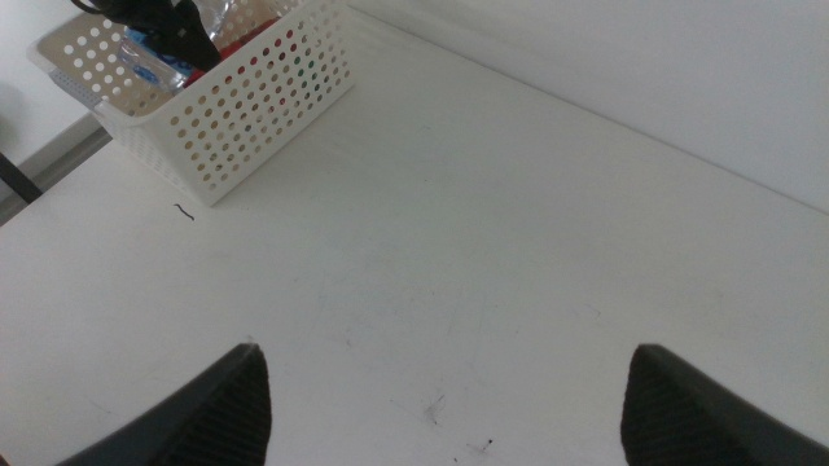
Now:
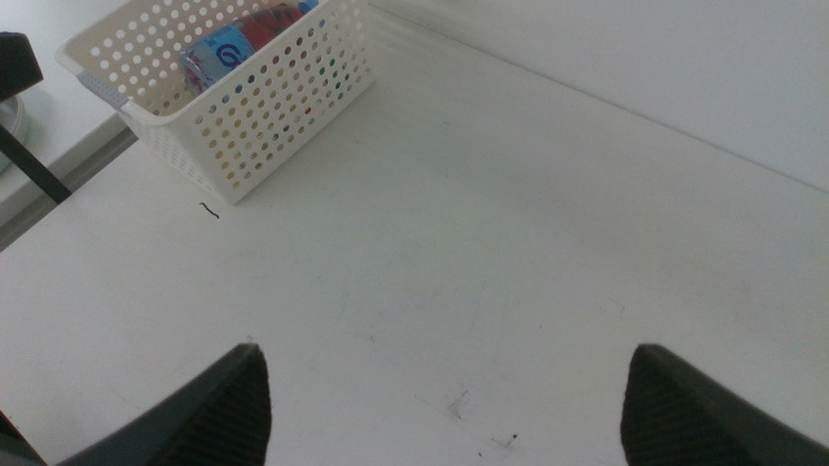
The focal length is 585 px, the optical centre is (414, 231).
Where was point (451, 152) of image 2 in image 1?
[430, 156]
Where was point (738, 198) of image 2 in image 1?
[712, 205]
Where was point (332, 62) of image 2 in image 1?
[311, 64]
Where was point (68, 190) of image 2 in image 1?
[39, 190]
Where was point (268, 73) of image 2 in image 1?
[246, 74]
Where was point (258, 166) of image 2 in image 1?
[235, 168]
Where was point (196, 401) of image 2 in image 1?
on the gripper
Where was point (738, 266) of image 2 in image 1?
[711, 272]
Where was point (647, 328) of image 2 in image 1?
[621, 333]
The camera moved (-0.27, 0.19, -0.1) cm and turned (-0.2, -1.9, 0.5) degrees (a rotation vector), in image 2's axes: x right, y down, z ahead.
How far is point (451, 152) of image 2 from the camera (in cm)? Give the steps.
Match in image 1: (430, 156)
Lens distortion: small
Corrected for the turn = (430, 156) rotated by (0.2, 1.9, -0.5) degrees = (449, 154)
Parallax in x = 449 - 451 = -2 px, too small to triangulate
Depth ≈ 62.9 cm
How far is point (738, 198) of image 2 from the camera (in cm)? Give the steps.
Match in image 1: (712, 205)
Lens distortion: small
Corrected for the turn = (712, 205) rotated by (0.2, 1.9, -0.5) degrees = (737, 200)
Parallax in y = 200 - 198 = 2 px, too small to triangulate
Depth ≈ 55.8 cm
